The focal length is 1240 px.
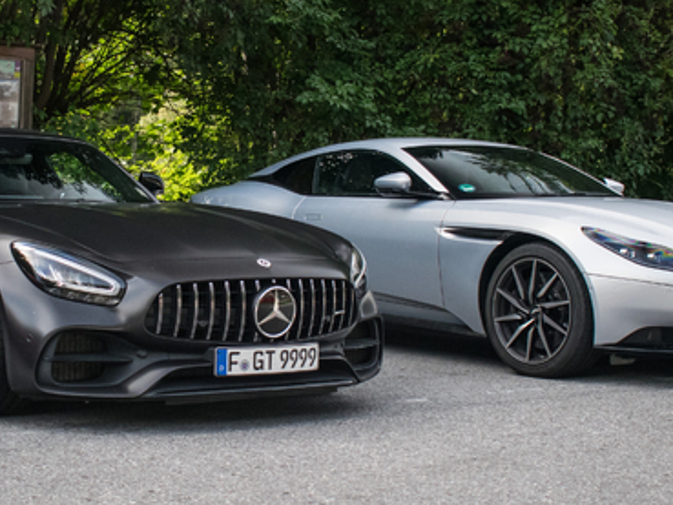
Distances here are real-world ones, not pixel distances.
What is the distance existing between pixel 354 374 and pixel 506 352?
1641 mm

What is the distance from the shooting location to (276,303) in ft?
17.8

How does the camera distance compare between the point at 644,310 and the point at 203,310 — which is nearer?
the point at 203,310

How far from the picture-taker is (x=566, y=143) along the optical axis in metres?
12.6

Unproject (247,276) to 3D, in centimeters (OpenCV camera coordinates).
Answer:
(-38, 10, 532)

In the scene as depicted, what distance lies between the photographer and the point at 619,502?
434 centimetres

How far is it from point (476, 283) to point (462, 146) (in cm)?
147

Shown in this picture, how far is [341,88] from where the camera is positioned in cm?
1218

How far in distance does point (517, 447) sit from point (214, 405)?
1.54 meters

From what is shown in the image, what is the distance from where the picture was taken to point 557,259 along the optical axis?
6825mm

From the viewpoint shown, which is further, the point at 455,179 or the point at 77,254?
the point at 455,179

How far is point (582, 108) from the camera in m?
12.6

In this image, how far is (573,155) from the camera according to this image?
41.6 ft

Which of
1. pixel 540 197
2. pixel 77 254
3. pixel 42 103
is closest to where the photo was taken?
pixel 77 254

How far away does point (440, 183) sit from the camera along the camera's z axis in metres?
7.86

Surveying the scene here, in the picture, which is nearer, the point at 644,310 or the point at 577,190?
the point at 644,310

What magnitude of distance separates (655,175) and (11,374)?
399 inches

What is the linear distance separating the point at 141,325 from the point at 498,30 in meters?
8.43

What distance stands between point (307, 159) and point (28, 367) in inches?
164

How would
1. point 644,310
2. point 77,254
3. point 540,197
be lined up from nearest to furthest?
point 77,254, point 644,310, point 540,197

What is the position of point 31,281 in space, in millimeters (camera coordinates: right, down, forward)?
(-1268, 123, 5095)

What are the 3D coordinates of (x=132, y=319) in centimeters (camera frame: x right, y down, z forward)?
(-84, 28, 504)

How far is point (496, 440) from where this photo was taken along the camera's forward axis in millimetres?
5281
